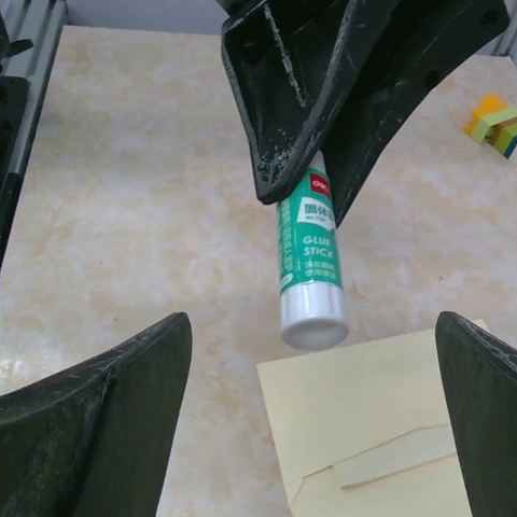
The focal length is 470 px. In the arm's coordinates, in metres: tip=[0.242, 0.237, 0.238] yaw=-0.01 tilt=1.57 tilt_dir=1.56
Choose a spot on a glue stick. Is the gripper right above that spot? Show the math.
Glue stick: at (315, 320)
Where the gripper would land: (314, 325)
Error right in the picture ≈ -0.004 m
Error up in the picture ≈ -0.011 m
Picture right, in the arm's axes = (cos(yaw), sin(yaw)) = (cos(-0.01), sin(-0.01)) = (1.000, -0.010)
Picture up, in the arm's axes = (-sin(yaw), cos(yaw)) = (0.010, 1.000)
Move = error right × picture right + error up × picture up = -0.004 × (1.000, -0.010) + (-0.011) × (0.010, 1.000) = (-0.004, -0.011) m
New position = tip + move = (0.242, 0.237) + (-0.004, -0.011) = (0.238, 0.226) m
Distance to move = √((-0.004)² + (-0.011)²) = 0.012 m
Lined up (within 0.02 m)? 0.012 < 0.02, so yes
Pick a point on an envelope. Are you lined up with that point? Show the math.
Envelope: at (355, 404)
Where the gripper would land: (314, 325)
Error right in the picture ≈ 0.076 m
Error up in the picture ≈ 0.072 m, after correcting for the viewing angle (in raw pixels, the point is below the landing spot)
Picture right, in the arm's axes = (cos(yaw), sin(yaw)) = (cos(-0.01), sin(-0.01)) = (1.000, -0.010)
Picture up, in the arm's axes = (-sin(yaw), cos(yaw)) = (0.010, 1.000)
Move = error right × picture right + error up × picture up = 0.076 × (1.000, -0.010) + 0.072 × (0.010, 1.000) = (0.077, 0.071) m
New position = tip + move = (0.242, 0.237) + (0.077, 0.071) = (0.319, 0.308) m
Distance to move = √(0.077² + 0.071²) = 0.105 m
Lined up (within 0.02 m)? 0.105 ≥ 0.02, so no
